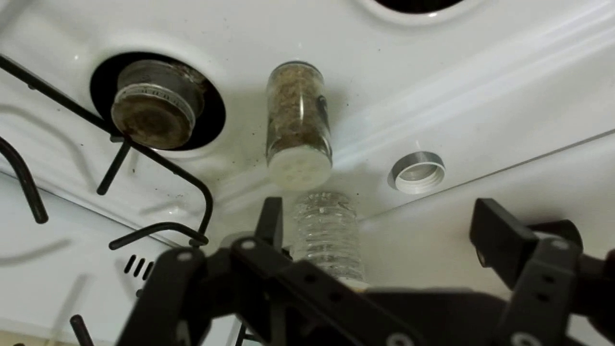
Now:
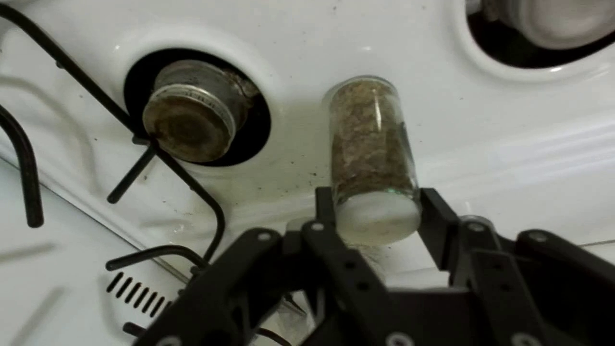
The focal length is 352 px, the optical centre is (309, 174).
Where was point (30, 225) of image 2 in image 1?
[37, 222]
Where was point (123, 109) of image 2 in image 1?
[95, 114]
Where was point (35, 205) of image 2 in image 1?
[38, 205]
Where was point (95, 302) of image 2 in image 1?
[118, 283]
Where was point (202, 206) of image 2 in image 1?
[189, 187]
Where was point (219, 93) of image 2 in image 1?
[171, 85]
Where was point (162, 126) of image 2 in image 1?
[130, 122]
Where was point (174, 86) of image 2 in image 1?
[130, 87]
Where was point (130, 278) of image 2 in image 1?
[143, 258]
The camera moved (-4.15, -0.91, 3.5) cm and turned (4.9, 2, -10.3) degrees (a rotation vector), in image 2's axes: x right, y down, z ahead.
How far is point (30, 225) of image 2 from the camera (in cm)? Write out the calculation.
In image 1: (37, 222)
Lens distortion: small
Without the rotation = (37, 222) rotated by (-4.9, -2, 10.3) degrees = (7, 202)
Parallax in x = 7 − 30 = -23 px
Pixels from centre = 7 − 309 = -302 px
Depth = (focal length × move right − pixels from centre × move ahead) ÷ parallax = (352 × (-4.15) − (-302) × 3.5) ÷ (-23) = (-1460.8 − (-1057)) ÷ (-23) = -403.8 ÷ (-23) = 17.6 cm
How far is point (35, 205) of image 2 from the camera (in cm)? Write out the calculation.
In image 1: (38, 205)
Lens distortion: small
Without the rotation = (38, 205) rotated by (-4.9, -2, 10.3) degrees = (12, 185)
Parallax in x = 12 − 35 = -23 px
Pixels from centre = 12 − 309 = -297 px
Depth = (focal length × move right − pixels from centre × move ahead) ÷ parallax = (352 × (-4.15) − (-297) × 3.5) ÷ (-23) = (-1460.8 − (-1039.5)) ÷ (-23) = -421.3 ÷ (-23) = 18.3 cm
